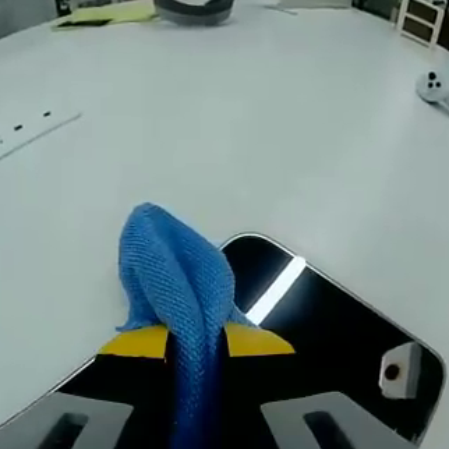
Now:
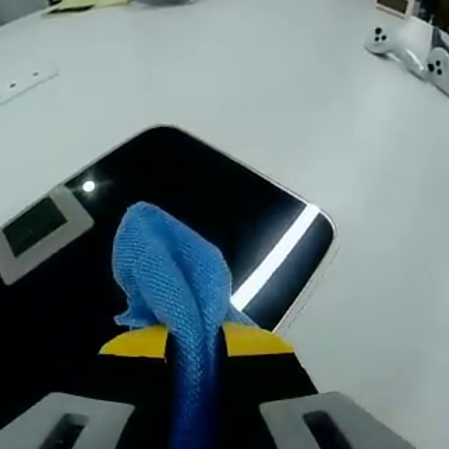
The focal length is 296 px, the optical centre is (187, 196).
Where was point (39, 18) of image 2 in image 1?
[50, 31]
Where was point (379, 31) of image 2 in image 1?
[433, 76]
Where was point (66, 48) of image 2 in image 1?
[85, 74]
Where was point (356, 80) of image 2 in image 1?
[424, 142]
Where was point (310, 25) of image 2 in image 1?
[357, 62]
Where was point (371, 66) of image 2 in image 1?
[430, 119]
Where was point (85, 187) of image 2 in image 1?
hidden
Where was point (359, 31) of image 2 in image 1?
[401, 68]
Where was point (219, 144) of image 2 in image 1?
[320, 258]
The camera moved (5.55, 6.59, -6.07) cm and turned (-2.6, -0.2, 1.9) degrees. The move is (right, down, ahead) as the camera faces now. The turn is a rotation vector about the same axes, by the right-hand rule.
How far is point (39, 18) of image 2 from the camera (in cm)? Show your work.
Same point in image 1: (50, 31)
Lens distortion: too large to triangulate
Estimated depth ≈ 61.2 cm
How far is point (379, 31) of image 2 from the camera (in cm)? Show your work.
Same point in image 1: (433, 76)
Lens distortion: too large to triangulate
Estimated depth ≈ 37.5 cm
